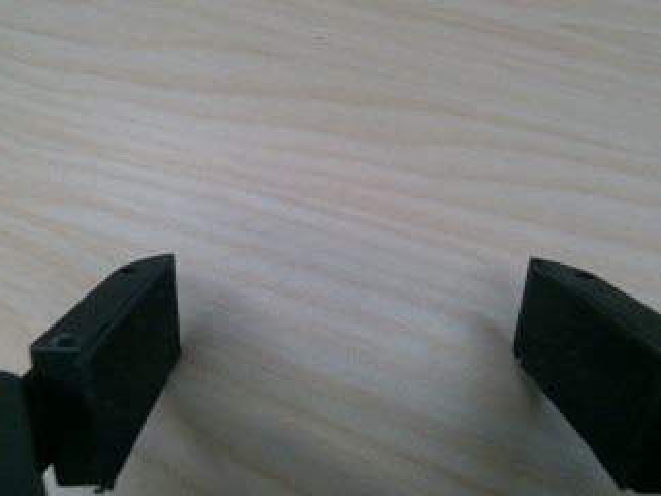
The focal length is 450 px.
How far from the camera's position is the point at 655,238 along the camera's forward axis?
12.3cm

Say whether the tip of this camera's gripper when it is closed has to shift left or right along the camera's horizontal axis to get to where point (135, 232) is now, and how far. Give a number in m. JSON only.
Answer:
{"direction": "left", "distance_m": 0.053}

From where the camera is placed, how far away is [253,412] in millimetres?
95

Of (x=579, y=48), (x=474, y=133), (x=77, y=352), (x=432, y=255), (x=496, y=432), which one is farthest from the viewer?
(x=579, y=48)

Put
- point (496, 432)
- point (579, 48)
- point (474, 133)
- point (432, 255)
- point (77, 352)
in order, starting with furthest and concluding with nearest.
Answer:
1. point (579, 48)
2. point (474, 133)
3. point (432, 255)
4. point (496, 432)
5. point (77, 352)

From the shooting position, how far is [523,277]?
115 mm

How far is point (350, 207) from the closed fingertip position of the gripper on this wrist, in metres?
0.02

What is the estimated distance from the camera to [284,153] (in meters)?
0.13

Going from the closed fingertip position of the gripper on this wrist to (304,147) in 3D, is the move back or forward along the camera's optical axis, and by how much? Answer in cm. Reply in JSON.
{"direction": "forward", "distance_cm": 1.9}

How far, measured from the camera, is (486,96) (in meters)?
0.15

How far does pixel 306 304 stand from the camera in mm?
108

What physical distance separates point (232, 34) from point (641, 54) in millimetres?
142

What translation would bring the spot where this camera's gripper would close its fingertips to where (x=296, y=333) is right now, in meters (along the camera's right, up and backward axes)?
(-0.010, -0.013, 0.009)

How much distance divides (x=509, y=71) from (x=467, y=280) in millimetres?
82

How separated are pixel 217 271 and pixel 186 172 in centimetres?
3.4

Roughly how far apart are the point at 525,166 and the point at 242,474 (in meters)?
0.11

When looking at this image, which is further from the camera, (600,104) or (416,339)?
(600,104)

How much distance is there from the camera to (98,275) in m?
0.11

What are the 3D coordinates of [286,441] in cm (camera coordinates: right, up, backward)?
(-0.9, -4.0, -9.2)

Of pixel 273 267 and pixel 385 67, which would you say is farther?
pixel 385 67

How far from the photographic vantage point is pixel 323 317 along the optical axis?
0.349 ft

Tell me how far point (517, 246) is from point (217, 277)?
0.253 ft

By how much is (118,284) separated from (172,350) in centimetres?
2.6

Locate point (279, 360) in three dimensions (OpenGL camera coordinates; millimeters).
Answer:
(-12, -25, -101)

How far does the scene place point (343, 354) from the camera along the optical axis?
0.336 feet

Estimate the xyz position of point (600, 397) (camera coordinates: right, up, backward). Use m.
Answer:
(0.041, -0.023, -0.071)

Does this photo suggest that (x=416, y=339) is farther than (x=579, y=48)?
No
